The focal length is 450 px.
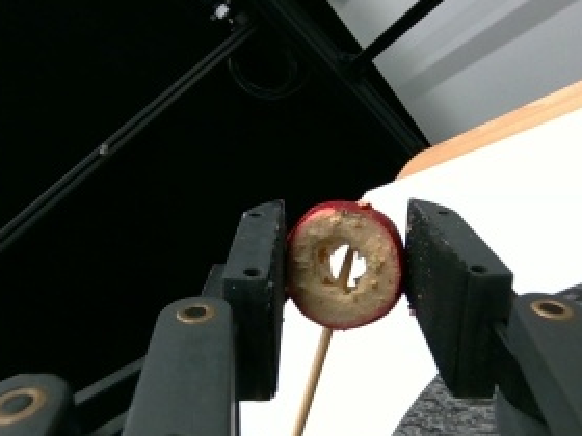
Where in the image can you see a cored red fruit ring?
(344, 264)

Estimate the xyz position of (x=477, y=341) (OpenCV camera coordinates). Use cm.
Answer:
(3.0, 2.0, 7.2)

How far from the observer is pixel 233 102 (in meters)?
1.398

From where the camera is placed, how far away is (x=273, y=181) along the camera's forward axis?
1.425m

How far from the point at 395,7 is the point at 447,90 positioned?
348 mm

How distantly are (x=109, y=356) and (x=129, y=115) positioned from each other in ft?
2.050

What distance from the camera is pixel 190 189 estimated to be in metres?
1.289

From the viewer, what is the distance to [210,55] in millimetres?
1364

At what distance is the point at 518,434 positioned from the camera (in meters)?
0.064

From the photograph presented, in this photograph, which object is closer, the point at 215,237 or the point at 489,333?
the point at 489,333

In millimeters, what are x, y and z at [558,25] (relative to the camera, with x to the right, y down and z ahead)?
(782, -563, 1274)

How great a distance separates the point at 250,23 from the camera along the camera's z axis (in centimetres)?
140.9

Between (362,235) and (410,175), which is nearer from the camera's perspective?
(362,235)

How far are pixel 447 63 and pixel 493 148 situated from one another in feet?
4.235

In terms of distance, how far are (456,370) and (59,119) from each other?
125.8cm

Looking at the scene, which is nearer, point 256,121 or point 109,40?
point 109,40

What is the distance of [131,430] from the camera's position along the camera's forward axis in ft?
0.155

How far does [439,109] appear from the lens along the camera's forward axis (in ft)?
5.526
